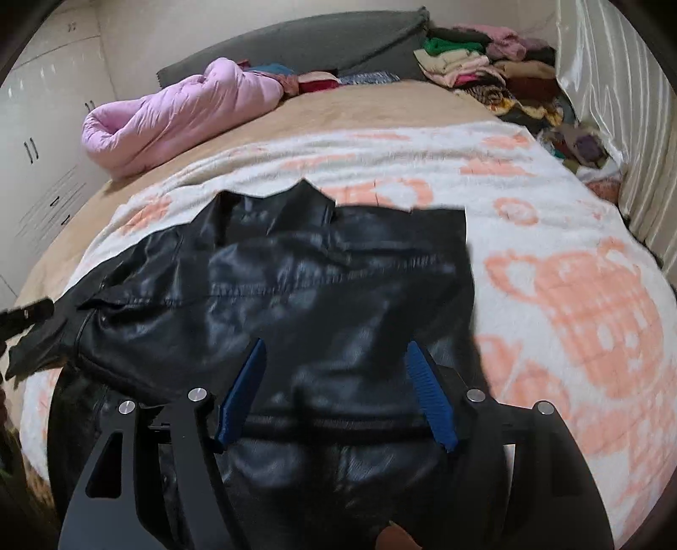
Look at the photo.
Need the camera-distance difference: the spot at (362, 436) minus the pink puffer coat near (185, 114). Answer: -55.9 cm
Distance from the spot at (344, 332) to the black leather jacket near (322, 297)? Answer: 3.2 cm
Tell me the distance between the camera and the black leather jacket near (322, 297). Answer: 18.7 cm
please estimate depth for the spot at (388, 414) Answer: 12.9 cm
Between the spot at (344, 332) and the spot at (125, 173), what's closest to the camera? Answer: The spot at (344, 332)
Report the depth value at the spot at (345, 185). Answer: 34.2 cm
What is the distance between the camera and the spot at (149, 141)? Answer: 68.6 cm
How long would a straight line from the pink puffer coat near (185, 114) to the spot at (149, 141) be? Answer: 17.9 cm
